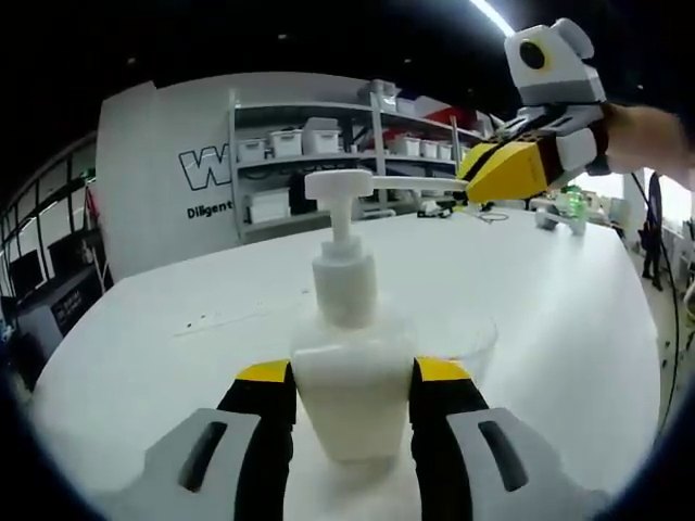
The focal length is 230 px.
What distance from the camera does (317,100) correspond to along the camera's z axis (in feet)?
7.725

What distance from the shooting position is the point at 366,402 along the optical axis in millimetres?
91

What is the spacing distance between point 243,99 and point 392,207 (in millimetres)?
2207

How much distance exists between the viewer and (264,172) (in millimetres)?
2323

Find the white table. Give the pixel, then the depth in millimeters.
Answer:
(163, 326), 317 millimeters

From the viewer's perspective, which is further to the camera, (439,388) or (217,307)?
(217,307)

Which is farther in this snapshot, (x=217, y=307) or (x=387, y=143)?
(x=387, y=143)

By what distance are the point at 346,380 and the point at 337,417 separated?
0.098 ft

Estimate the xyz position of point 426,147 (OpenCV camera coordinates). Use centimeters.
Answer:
(98.5, -154.7, 273.6)

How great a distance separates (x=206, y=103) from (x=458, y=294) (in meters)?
2.931

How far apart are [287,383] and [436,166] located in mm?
3964

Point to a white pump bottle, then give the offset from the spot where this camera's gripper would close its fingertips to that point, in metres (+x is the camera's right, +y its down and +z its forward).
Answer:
(350, 391), offset (0.001, 0.005, -0.037)

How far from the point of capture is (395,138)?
271.5 centimetres

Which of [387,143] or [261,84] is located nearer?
[261,84]

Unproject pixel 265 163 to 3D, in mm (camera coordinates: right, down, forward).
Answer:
(-761, -850, 1767)

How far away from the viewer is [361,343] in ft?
0.296

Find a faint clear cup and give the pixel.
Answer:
[476, 331]

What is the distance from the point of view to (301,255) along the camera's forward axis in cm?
69.1

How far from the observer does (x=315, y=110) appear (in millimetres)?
1911

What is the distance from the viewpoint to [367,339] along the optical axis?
0.301ft
